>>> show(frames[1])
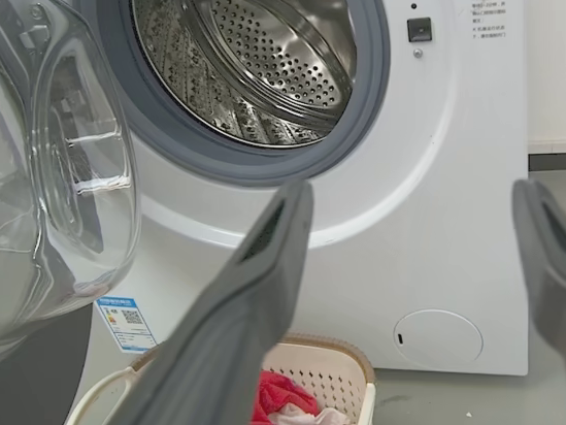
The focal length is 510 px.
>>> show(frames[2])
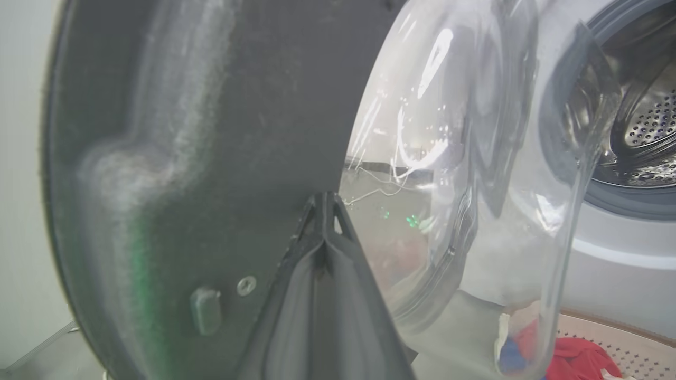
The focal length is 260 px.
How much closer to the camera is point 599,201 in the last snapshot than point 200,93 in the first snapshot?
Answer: 494 mm
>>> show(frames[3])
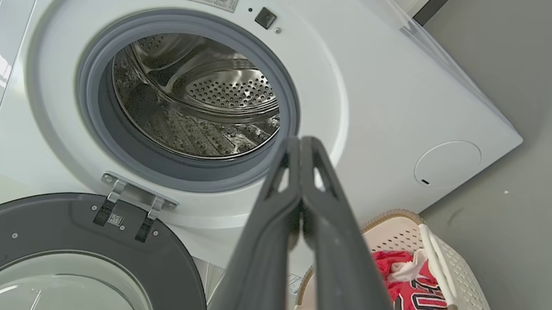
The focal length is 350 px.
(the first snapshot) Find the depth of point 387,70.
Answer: 488 mm
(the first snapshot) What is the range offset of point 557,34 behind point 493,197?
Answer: 400 mm
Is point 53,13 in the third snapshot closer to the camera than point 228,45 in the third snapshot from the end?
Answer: yep
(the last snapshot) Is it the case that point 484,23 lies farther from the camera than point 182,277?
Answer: yep
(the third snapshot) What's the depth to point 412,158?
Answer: 570 mm
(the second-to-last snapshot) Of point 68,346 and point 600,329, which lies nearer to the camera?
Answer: point 600,329
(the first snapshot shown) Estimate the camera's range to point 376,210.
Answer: 567 mm
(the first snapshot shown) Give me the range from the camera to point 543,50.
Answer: 917 mm
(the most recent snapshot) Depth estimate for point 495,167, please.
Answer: 604 mm
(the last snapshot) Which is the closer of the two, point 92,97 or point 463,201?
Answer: point 92,97
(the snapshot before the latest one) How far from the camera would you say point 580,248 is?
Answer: 430 mm
